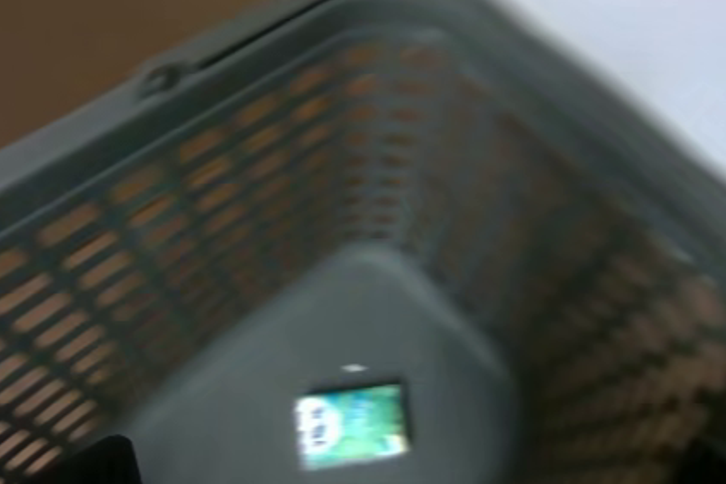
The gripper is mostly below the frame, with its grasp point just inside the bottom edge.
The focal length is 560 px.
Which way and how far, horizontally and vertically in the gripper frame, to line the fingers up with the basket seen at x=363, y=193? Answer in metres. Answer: left: 0.032; down: 0.063
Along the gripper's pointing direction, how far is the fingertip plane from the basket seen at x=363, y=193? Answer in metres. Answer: 0.347
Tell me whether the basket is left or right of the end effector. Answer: left
